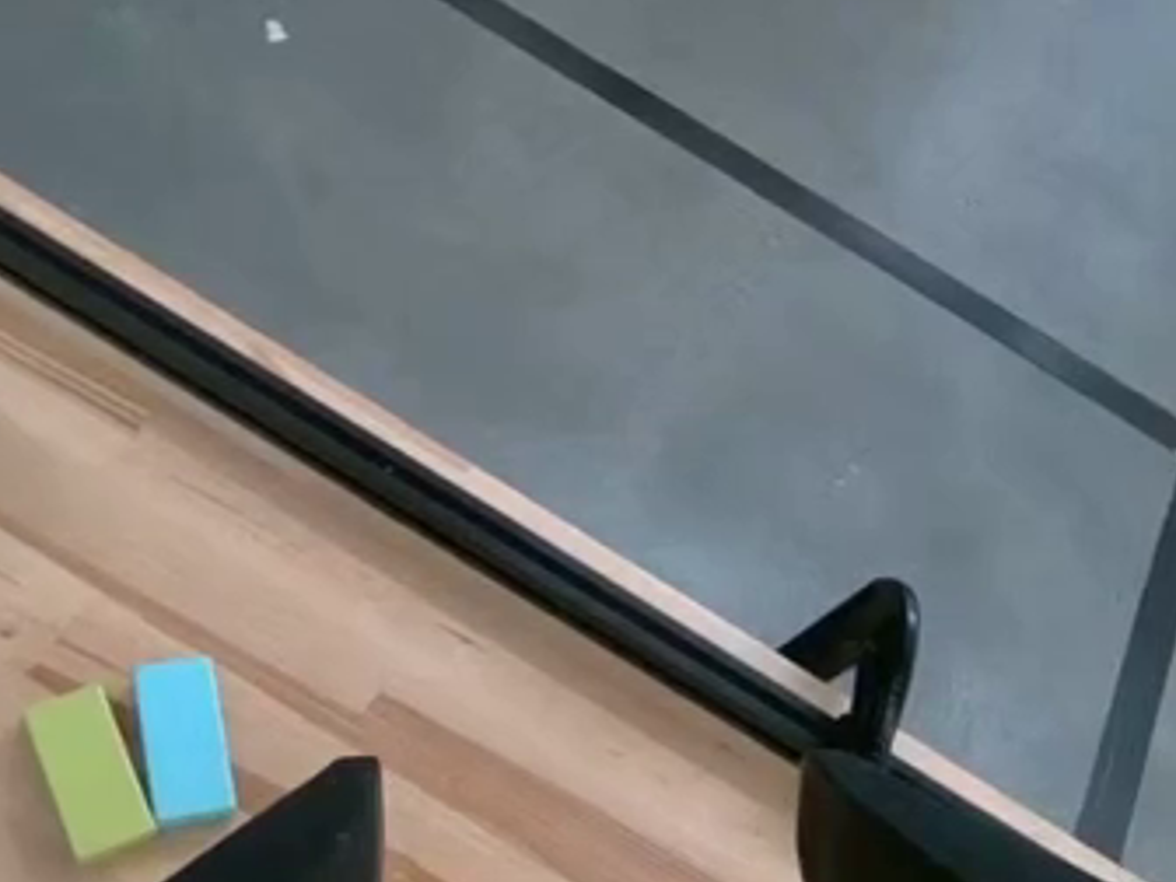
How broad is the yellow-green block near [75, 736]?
29 millimeters.
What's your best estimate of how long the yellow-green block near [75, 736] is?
60 millimeters.
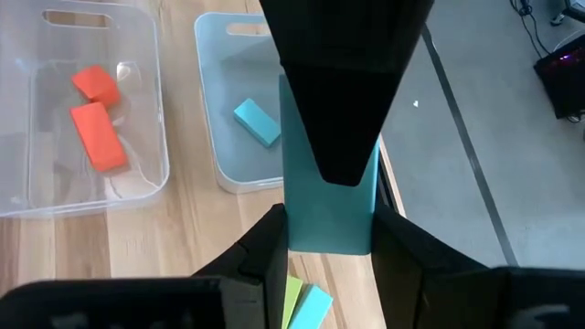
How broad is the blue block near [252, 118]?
30 millimeters.
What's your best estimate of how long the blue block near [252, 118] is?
62 millimeters.
